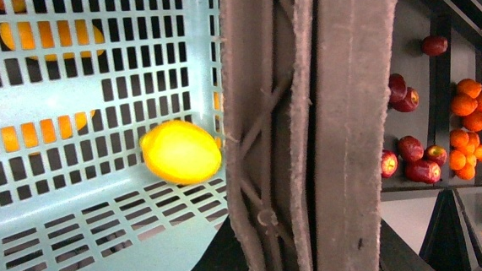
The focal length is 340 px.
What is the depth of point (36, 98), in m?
0.28
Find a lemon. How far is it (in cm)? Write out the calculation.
Pixel: (181, 152)
Endpoints: (149, 169), (212, 137)
Size in pixels = sqrt((212 - 149)^2 + (169 - 137)^2) = 71 px
Real size: about 6.9 cm
Depth = focal length * real size / size in pixels = 340 * 6.9 / 71 = 33.0 cm
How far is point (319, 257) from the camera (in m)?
0.07
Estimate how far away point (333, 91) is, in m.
0.07
